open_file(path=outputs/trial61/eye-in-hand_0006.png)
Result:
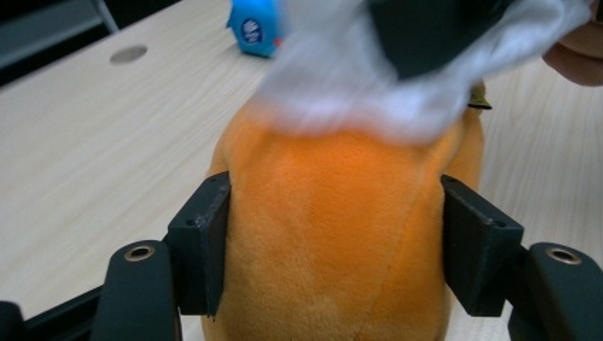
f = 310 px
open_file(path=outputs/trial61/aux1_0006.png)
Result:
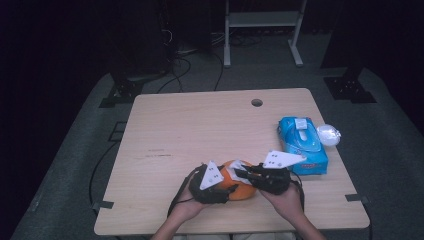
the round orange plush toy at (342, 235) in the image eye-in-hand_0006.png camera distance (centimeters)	7
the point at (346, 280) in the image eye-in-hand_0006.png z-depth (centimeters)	7
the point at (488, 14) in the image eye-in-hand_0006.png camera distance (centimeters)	7
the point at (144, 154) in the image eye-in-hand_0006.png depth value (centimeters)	27
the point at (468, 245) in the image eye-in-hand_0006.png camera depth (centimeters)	7
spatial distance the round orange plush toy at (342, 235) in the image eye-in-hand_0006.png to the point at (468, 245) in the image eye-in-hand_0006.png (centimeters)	3
